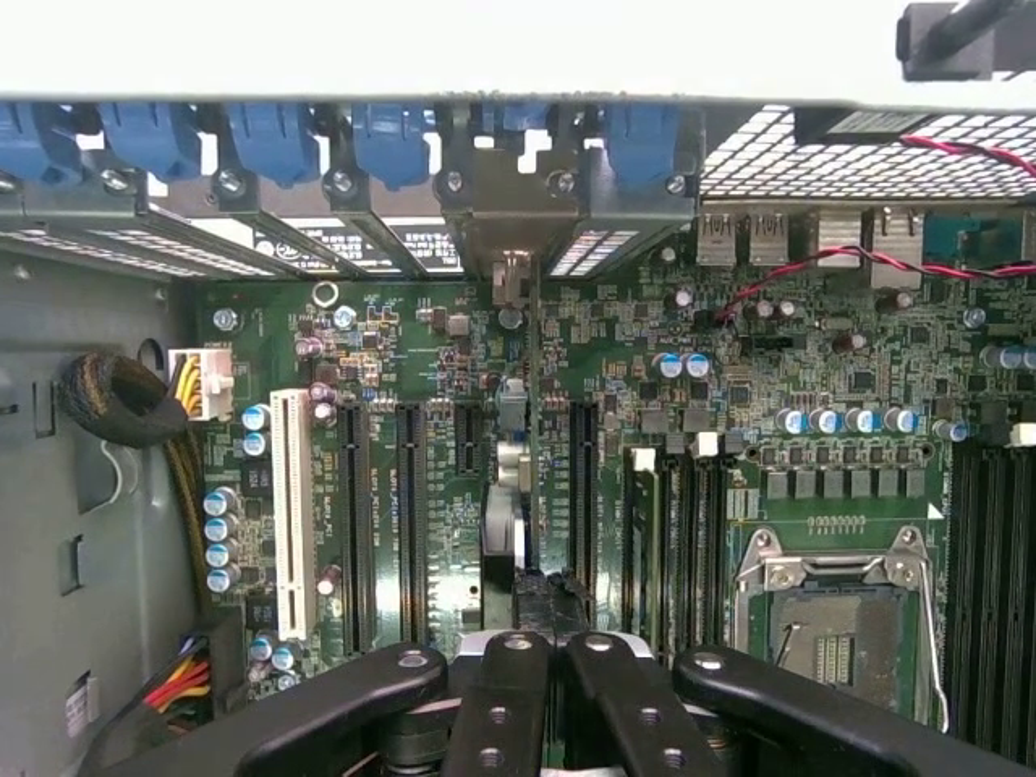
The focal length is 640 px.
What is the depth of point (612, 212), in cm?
11.9
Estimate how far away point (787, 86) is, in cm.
7.6
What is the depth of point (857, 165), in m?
0.158
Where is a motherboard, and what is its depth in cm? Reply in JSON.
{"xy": [729, 478], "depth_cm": 23.2}
